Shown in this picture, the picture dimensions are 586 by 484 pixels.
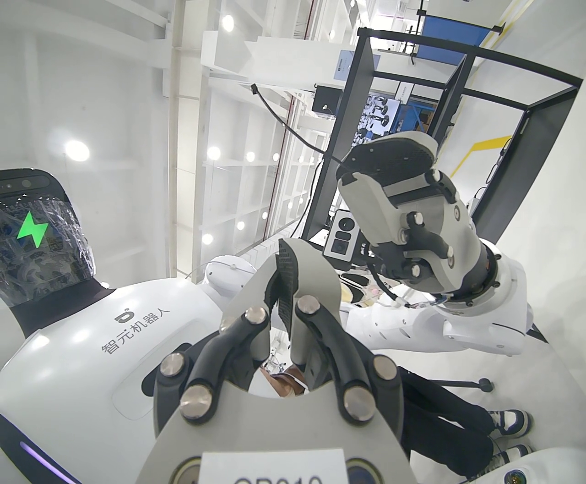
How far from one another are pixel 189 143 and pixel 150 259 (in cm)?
191.4

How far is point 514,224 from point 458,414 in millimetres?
729

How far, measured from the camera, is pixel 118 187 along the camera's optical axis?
8.992 ft

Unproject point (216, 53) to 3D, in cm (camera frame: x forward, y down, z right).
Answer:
(248.0, -223.5, -86.0)

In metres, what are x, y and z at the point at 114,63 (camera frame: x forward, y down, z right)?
(2.189, -1.960, -1.909)

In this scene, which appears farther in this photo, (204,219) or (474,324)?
(204,219)

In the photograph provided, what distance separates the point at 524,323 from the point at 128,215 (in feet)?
12.347

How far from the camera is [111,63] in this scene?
7.114 ft

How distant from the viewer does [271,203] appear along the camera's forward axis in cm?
521.6

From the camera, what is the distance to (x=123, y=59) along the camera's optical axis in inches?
88.23

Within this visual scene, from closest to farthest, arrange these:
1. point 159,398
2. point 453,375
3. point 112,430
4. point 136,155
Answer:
point 159,398 → point 112,430 → point 453,375 → point 136,155

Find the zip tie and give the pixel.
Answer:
[284,123]

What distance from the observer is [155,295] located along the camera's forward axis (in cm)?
30.0

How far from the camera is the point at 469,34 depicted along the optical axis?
241.6cm

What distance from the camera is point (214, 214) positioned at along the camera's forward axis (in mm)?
3978

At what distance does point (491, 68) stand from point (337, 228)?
347.2 centimetres

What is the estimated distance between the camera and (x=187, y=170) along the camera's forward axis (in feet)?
10.193

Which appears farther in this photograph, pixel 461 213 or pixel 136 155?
pixel 136 155
